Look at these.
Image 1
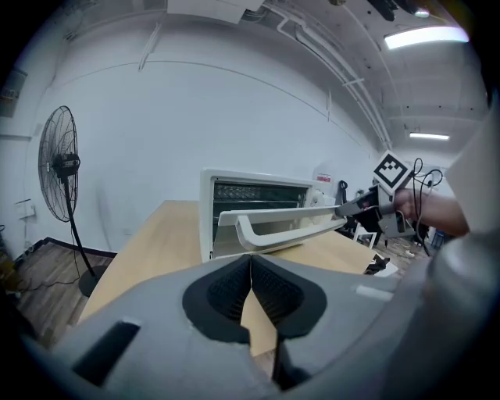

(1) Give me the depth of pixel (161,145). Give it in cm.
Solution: ~85 cm.
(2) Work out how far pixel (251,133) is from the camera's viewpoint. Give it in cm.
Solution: ~114 cm.
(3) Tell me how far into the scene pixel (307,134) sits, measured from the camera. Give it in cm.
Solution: ~144 cm.
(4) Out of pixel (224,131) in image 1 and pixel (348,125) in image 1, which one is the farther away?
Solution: Pixel (348,125) in image 1.
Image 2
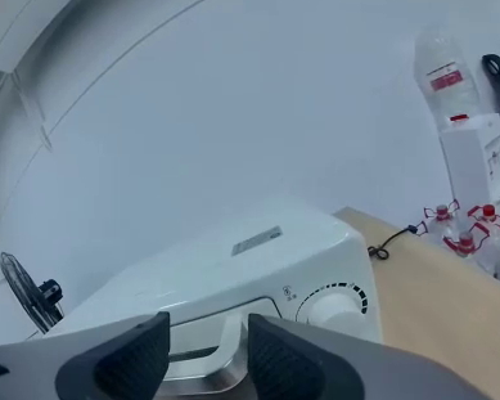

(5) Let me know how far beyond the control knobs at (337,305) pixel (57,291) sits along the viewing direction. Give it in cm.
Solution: ~64 cm.
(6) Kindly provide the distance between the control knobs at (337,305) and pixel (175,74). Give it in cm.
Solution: ~121 cm.
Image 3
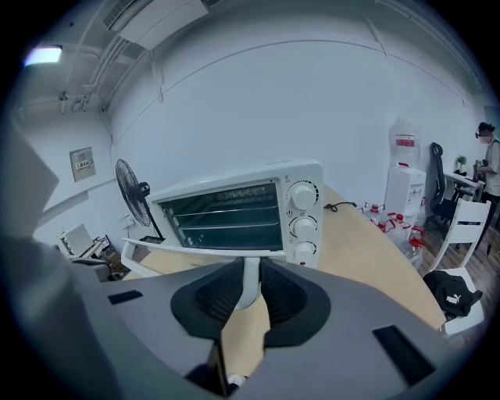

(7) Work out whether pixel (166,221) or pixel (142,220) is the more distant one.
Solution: Pixel (142,220).
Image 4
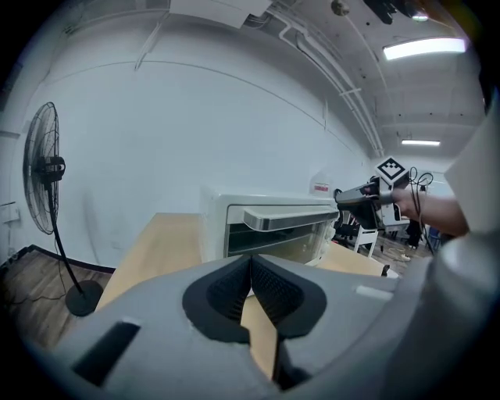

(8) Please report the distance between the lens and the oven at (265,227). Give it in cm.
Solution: ~17 cm.
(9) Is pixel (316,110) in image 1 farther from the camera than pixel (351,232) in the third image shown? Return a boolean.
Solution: True
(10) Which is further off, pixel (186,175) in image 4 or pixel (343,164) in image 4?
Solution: Pixel (343,164) in image 4.
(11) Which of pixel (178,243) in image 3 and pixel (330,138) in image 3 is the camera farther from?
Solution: Pixel (330,138) in image 3.
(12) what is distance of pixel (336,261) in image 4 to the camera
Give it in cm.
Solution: ~43 cm.
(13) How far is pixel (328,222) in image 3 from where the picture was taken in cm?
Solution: ~43 cm.
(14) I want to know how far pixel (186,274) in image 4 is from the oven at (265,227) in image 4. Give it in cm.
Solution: ~12 cm.
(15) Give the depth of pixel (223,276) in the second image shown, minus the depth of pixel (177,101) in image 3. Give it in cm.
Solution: -78 cm.
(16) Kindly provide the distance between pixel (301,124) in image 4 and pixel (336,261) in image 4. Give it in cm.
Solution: ~166 cm.
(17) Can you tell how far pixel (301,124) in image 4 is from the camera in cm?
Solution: ~140 cm.
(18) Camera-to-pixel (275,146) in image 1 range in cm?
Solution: ~129 cm.
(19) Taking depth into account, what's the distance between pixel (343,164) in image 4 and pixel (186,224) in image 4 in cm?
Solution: ~295 cm.
